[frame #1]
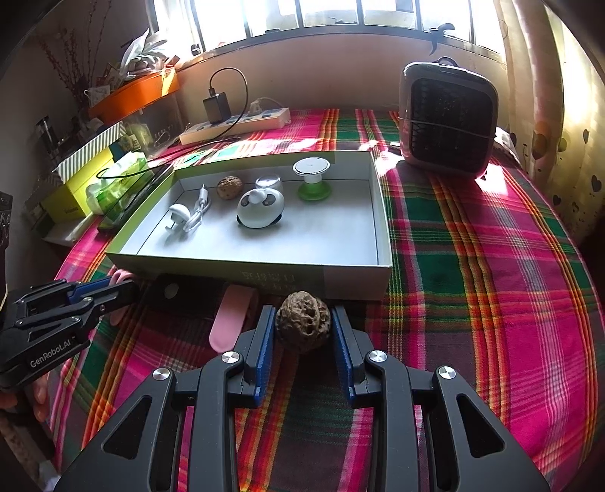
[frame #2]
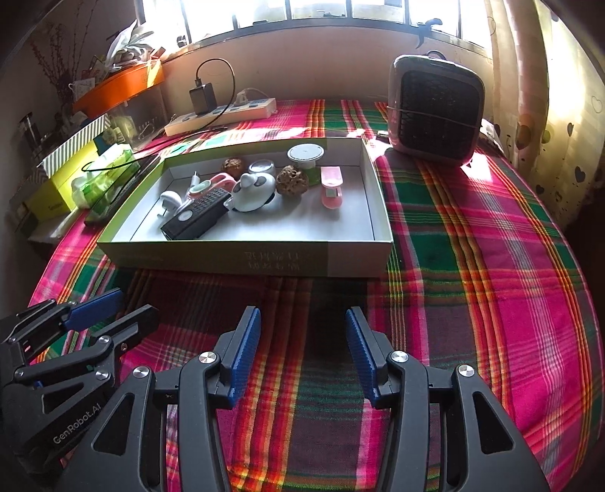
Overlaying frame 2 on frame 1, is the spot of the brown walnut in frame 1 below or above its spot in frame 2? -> Below.
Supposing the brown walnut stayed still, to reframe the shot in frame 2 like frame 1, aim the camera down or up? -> Up.
